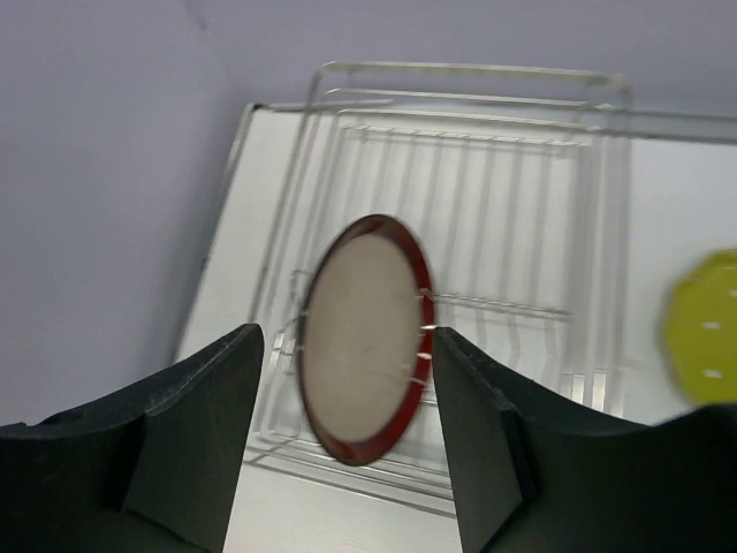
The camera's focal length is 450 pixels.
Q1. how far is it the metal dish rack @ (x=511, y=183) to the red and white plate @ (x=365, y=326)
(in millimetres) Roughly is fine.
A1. 261

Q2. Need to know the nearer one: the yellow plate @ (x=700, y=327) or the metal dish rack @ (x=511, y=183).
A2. yellow plate

